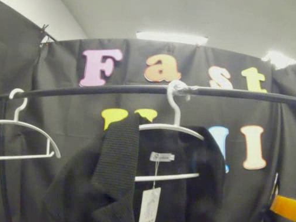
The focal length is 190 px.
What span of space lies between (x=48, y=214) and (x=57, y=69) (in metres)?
1.291

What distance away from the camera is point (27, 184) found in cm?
95.0

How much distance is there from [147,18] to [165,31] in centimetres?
44.7

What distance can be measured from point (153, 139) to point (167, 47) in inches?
47.01

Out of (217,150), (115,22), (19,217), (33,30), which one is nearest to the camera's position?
(217,150)

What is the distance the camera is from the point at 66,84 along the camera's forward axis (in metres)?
1.219

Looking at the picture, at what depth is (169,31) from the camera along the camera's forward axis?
3.041 meters

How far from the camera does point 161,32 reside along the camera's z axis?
10.185ft

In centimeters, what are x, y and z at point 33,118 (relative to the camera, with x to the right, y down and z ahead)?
(-74.7, 3.9, 107.5)

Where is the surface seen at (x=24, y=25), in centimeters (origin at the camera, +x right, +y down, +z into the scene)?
(-94.3, -85.6, 115.9)

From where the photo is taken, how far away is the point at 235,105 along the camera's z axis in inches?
43.17

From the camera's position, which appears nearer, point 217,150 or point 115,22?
point 217,150

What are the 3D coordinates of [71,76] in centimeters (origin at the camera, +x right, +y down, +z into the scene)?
(-53.3, -29.6, 124.6)

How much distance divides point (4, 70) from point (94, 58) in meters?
0.659

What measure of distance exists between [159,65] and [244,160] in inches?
35.53

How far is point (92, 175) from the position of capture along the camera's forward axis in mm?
221

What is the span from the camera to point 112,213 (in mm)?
200

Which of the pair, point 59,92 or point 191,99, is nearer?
point 59,92

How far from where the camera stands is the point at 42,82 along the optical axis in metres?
1.198

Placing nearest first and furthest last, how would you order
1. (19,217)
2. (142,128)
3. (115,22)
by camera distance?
(142,128), (19,217), (115,22)

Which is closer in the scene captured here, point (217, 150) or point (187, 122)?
point (217, 150)

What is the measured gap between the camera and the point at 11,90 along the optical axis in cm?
99.9

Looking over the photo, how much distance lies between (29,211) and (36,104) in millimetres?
855
